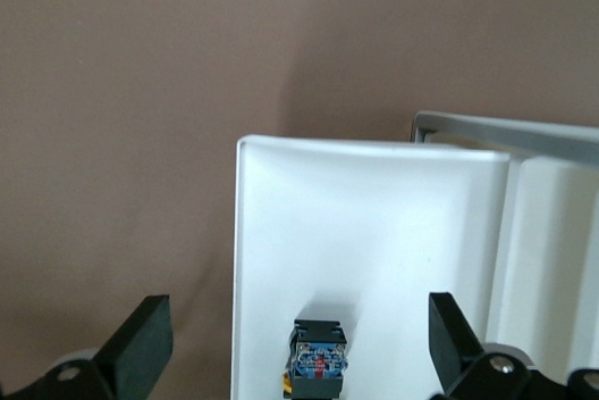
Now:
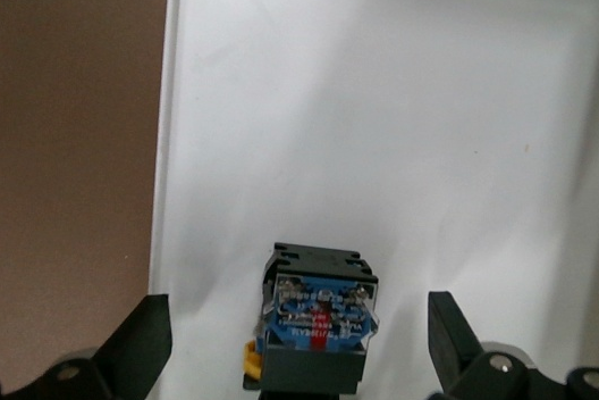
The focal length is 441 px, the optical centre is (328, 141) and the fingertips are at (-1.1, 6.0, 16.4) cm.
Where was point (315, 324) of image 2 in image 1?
[317, 365]
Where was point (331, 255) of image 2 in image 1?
[324, 326]
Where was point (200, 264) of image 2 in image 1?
[257, 334]
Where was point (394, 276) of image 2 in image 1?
[357, 337]
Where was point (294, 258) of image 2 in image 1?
[305, 330]
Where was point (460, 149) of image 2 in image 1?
[391, 264]
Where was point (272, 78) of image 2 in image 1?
[291, 238]
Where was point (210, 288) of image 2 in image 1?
[263, 347]
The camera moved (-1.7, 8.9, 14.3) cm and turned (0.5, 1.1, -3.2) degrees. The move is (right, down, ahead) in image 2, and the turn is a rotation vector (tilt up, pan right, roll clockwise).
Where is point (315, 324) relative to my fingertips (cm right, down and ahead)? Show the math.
In image 1: (317, 365)
Lens distortion: small
Corrected for the turn = (317, 365) rotated by (-0.5, -1.1, 3.2) degrees = (296, 369)
Shift in y = 369 - 324 = 45 px
Pixels from centre = 369 - 141 = 228 px
Depth = (focal length * move down - pixels from centre * move ahead) / shift = (441 * 8.9 - 228 * 14.3) / 45 = (3924.9 - 3260.4) / 45 = 664.5 / 45 = 14.8 cm
Right of the camera = (x - centre x) * depth / focal length = (315 - 328) * 14.8 / 441 = -0.4 cm
Down from the camera = (y - centre y) * depth / focal length = (324 - 141) * 14.8 / 441 = 6.1 cm
Offset = (right, down, depth) - fingertips = (-0.4, 6.1, 14.8) - (-1.1, 6.0, 16.4) = (0.7, 0.1, -1.6) cm
Between the fingers? yes
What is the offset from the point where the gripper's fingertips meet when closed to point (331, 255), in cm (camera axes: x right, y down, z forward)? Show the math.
In image 1: (324, 326)
Lens distortion: small
Corrected for the turn = (324, 326) rotated by (-0.5, -1.1, 3.2) degrees = (305, 330)
Shift in y = 330 - 255 = 75 px
Pixels from centre = 330 - 141 = 189 px
Depth = (focal length * move down - pixels from centre * move ahead) / shift = (441 * 8.9 - 189 * 14.3) / 75 = (3924.9 - 2702.7) / 75 = 1222.2 / 75 = 16.3 cm
Right of the camera = (x - centre x) * depth / focal length = (331 - 328) * 16.3 / 441 = 0.1 cm
Down from the camera = (y - centre y) * depth / focal length = (255 - 141) * 16.3 / 441 = 4.2 cm
Offset = (right, down, depth) - fingertips = (0.1, 4.2, 16.3) - (-1.1, 6.0, 16.4) = (1.2, -1.8, -0.1) cm
Between the fingers? maybe
